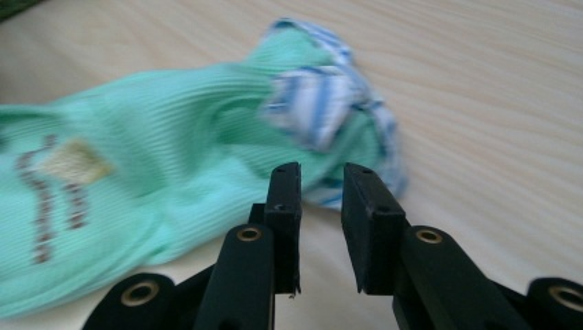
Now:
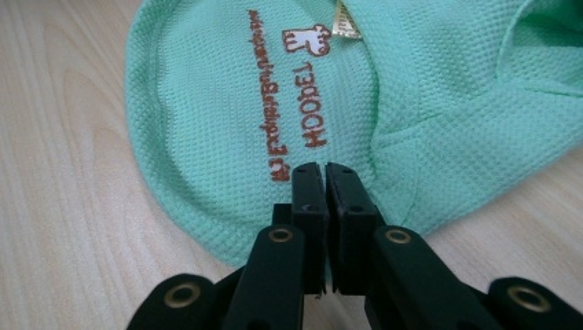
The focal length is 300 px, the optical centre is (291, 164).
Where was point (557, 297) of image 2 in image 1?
on the gripper
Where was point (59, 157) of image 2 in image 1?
out of view
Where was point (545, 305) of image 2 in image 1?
on the gripper
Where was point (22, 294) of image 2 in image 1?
out of view
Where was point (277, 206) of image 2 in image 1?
on the gripper
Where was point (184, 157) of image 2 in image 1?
out of view
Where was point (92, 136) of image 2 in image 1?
out of view
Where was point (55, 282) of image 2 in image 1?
out of view
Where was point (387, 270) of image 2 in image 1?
on the gripper
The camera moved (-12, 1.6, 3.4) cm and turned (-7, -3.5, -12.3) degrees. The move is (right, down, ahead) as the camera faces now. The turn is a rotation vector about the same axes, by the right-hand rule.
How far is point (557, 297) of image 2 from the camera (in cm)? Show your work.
Same point in image 1: it moves with the camera, so can't triangulate
Estimated depth ≈ 5.3 cm
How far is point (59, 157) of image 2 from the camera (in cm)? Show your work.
Same point in image 1: out of view, so can't triangulate
Estimated depth ≈ 13.0 cm
